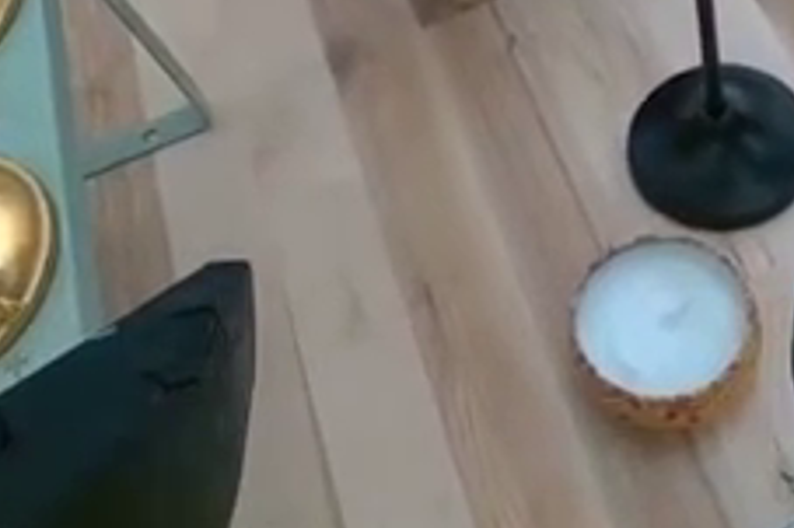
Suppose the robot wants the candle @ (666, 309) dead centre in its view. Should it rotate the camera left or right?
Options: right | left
right
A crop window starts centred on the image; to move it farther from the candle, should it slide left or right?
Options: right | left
left
